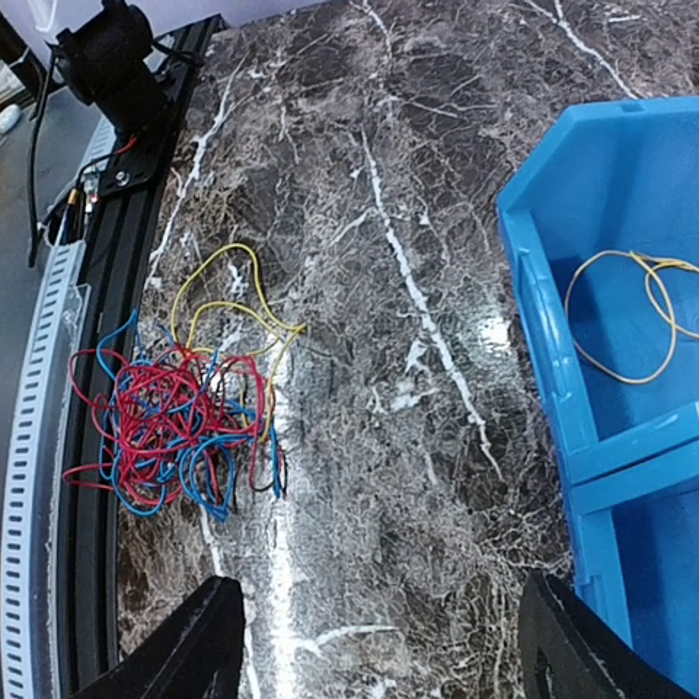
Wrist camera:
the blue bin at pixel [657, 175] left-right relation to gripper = Right
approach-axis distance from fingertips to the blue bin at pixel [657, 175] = 0.18 metres
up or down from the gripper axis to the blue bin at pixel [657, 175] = Up
